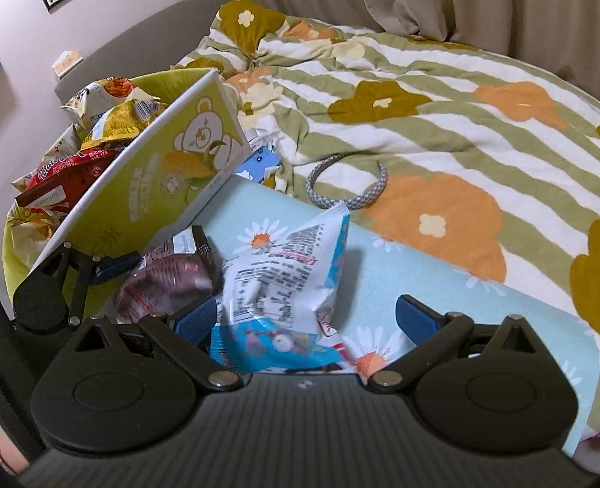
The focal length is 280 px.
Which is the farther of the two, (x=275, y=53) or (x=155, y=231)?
(x=275, y=53)

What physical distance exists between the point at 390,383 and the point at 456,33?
121.3 centimetres

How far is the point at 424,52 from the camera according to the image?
698 mm

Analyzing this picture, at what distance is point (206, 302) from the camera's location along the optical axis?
114 millimetres

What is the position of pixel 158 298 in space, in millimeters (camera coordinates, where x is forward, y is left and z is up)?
(158, 94, -41)

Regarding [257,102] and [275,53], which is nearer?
[257,102]

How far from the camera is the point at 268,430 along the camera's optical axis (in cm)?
4.2

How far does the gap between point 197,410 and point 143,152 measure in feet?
0.706

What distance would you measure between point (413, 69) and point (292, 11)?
2.916 ft

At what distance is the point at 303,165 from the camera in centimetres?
56.1

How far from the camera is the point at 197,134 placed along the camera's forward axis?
0.783 ft

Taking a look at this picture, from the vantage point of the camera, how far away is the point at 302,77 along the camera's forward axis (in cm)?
77.8

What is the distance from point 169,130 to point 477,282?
28.0cm

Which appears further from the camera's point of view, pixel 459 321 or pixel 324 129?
pixel 324 129

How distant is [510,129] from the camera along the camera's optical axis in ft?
1.532

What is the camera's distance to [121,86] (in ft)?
0.860

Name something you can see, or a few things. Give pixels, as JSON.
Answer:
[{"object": "blue packet", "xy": [285, 285]}]

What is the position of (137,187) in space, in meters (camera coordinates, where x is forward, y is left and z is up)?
(0.206, 0.143, 0.040)
